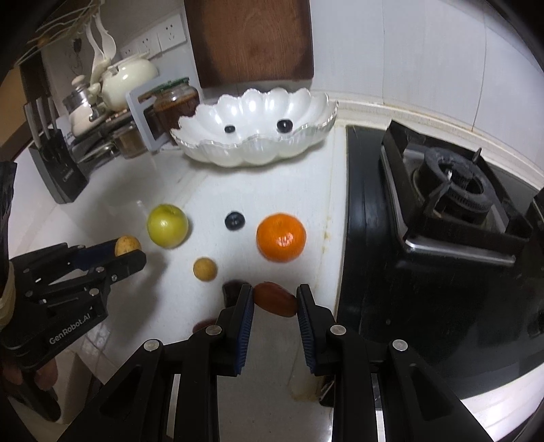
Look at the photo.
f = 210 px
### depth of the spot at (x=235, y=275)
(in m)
0.191 m

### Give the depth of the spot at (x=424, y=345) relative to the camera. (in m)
0.120 m

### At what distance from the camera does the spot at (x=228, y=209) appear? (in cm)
24.8 cm

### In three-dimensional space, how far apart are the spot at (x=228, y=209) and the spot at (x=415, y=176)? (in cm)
25.5 cm

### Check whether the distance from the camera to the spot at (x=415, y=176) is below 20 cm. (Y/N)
N

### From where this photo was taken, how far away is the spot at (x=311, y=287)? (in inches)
6.9 in

